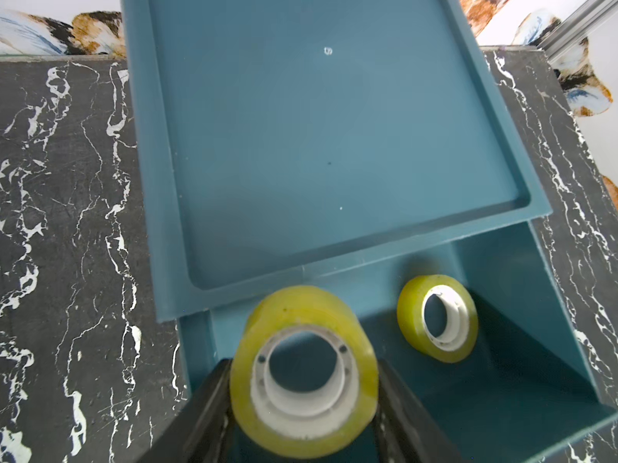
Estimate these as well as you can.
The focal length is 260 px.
Work out how far pixel (307, 120) is from the camera's viewpoint. Answer: 12.1 centimetres
Please determine whether pixel (591, 78) is closer to the camera than the drawer at (544, 303). Reply YES or NO. Answer: NO
Of the two, the yellow-green roll at (303, 303) and pixel (501, 142), which one is farther back? Answer: Pixel (501, 142)
Check whether the distance from the camera to pixel (251, 405) exceeds 5 centimetres. Reply YES or NO. Answer: YES
